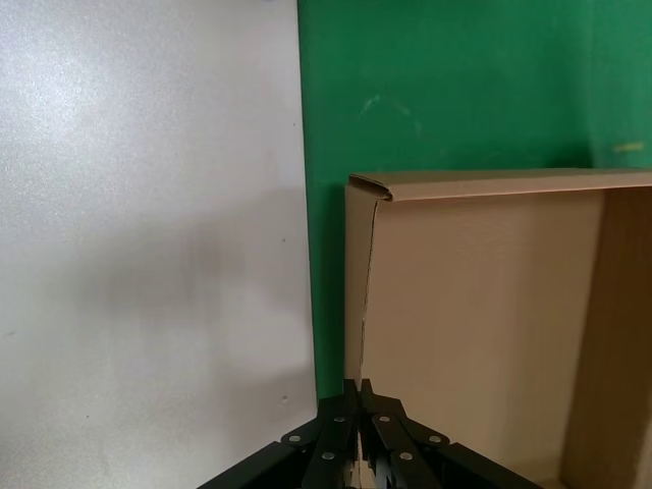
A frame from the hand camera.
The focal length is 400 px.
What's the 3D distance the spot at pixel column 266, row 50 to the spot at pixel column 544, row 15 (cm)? About 22.3 centimetres apart.
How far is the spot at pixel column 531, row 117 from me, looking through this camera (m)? Around 0.299 metres.
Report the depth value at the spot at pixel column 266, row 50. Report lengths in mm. About 203 millimetres.
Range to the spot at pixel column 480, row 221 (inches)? Approximately 10.1 inches.
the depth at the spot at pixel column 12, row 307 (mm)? It's about 170 millimetres away.
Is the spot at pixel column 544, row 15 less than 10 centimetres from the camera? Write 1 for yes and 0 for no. 0
